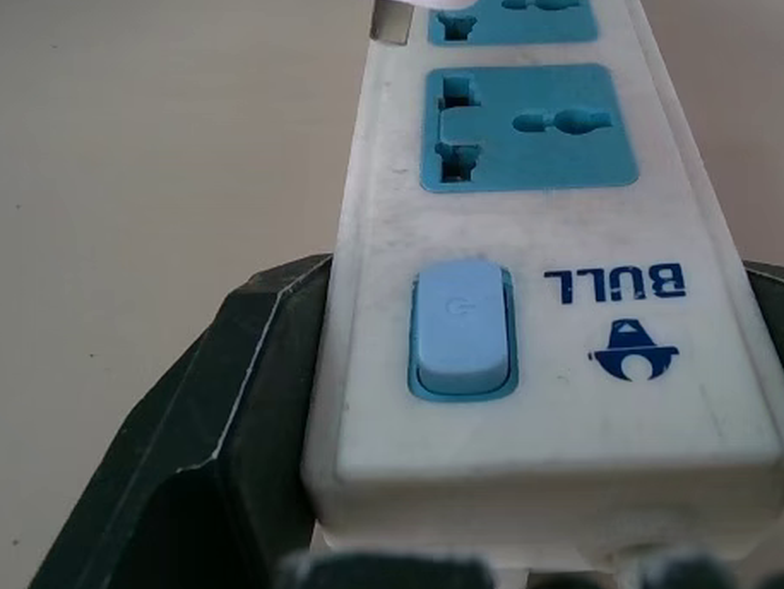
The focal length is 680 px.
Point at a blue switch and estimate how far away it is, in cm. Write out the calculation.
Position in the image: (463, 358)
Edge pixels: (413, 329), (510, 329)
Span in the image = 510 − 413 = 97 px
True span ≈ 1.1 cm
Depth = focal length × true span / span in the image = 680 × 1.1 / 97 = 7.7 cm
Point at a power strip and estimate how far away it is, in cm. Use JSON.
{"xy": [550, 389], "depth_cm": 7.4}
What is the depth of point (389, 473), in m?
0.07
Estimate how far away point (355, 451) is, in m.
0.07
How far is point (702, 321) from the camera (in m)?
0.08
